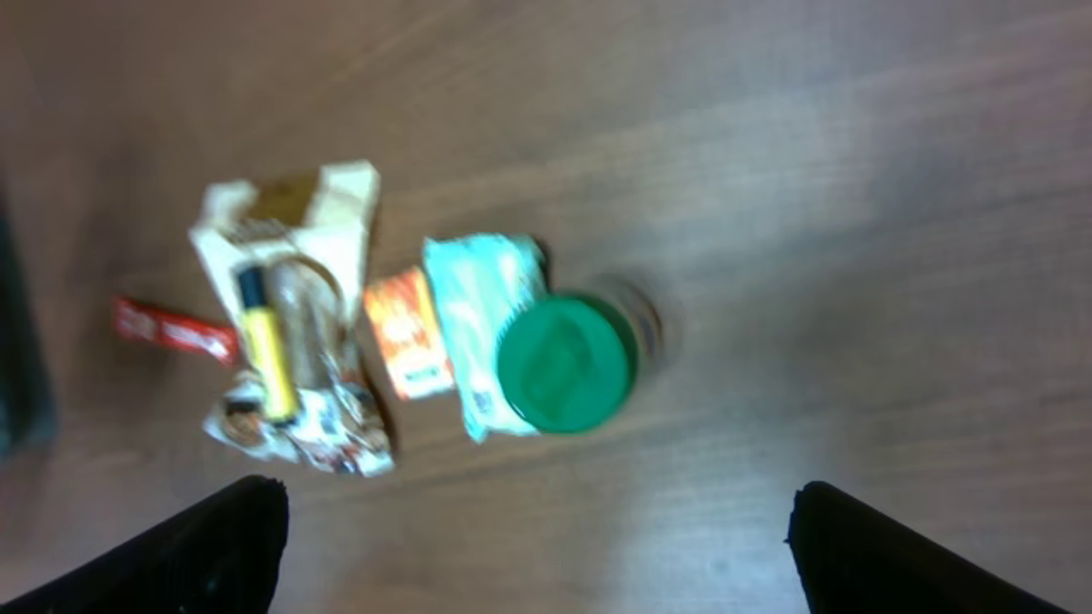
Prompt: What is the true length of the orange packet, not its size in pixels? Tell me briefly.
Response: Looks like 3.1 in.

Prompt: depth from camera for the green-lidded jar
Tell me briefly.
Response: Approximately 9.8 in.

Prompt: How far should the jaws open to grab the green-lidded jar? Tell me briefly.
Response: That'd be about 2.3 in.

Prompt: how far away is the orange packet from the camera in this shot
Tell me briefly.
Response: I'd estimate 13.9 in.

